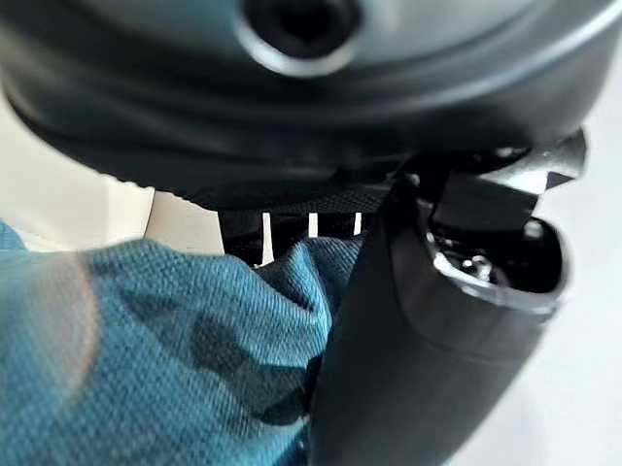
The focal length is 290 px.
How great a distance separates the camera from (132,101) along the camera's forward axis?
59mm

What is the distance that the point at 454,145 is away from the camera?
6.6 cm

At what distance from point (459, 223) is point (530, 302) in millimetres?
27

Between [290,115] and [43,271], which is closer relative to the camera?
[290,115]

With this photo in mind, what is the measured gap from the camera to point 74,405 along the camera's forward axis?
0.075 metres

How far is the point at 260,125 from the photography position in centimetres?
6.2

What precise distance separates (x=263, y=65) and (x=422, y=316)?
71 mm

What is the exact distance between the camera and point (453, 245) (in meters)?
0.082

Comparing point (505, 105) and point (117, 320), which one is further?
point (117, 320)

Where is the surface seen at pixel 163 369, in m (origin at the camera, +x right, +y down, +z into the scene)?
(-0.047, 0.037, 0.087)

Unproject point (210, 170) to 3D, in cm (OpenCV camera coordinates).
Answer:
(-2.8, -1.8, 7.3)

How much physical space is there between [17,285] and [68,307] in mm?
19

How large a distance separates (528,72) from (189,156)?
0.073 metres

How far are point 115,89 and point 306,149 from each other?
1.52 inches

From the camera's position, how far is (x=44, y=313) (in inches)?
3.31

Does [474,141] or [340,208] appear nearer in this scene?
[474,141]

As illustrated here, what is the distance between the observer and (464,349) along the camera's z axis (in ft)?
0.270

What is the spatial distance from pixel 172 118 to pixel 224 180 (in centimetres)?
1.9

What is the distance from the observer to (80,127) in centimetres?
6.5

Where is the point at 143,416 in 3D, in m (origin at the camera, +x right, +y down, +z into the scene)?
(-0.049, 0.047, 0.080)

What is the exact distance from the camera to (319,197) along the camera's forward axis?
0.090m
